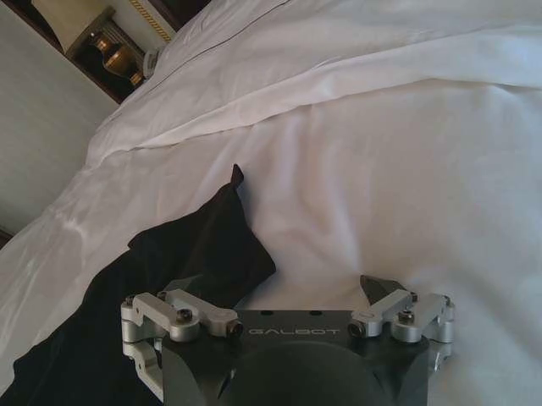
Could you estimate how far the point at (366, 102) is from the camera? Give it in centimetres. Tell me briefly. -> Estimated at 28.5 cm.
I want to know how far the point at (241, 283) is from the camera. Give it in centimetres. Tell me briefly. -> Close to 25.9 cm.
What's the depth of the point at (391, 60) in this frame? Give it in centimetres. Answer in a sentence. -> Its depth is about 25.6 cm.
